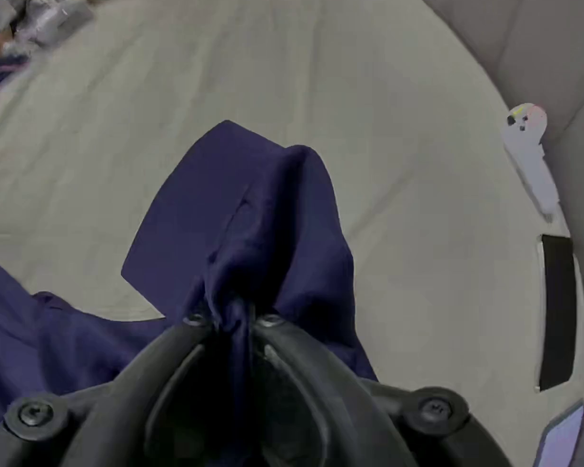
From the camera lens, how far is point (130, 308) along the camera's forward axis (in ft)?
0.593

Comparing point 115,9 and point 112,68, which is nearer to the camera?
point 112,68

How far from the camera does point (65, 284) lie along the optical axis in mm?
180

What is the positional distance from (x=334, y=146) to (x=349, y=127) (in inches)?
1.21

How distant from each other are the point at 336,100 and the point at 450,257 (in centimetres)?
19.1

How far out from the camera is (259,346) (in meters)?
0.084

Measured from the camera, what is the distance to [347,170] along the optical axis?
0.762 feet

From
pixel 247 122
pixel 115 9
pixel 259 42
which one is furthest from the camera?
pixel 115 9

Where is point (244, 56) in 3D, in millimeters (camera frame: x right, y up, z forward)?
(-53, 225, 293)

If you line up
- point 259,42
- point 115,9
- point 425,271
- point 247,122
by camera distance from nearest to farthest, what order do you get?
point 425,271
point 247,122
point 259,42
point 115,9

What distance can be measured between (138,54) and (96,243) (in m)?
0.313

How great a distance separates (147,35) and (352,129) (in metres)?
0.388

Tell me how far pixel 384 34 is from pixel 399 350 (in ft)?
1.362

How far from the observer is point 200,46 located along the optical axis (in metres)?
0.304

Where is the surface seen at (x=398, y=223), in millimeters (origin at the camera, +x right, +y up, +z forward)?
(88, 6, 216)

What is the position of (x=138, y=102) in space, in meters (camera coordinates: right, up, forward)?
(-0.180, 0.155, 0.259)

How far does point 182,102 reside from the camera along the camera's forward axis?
0.850 feet

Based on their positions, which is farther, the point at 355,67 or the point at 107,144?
the point at 355,67

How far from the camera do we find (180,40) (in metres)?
0.314

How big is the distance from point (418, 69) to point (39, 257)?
497mm

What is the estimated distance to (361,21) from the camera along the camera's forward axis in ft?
1.126

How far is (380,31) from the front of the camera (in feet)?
1.088

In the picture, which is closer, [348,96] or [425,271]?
[425,271]
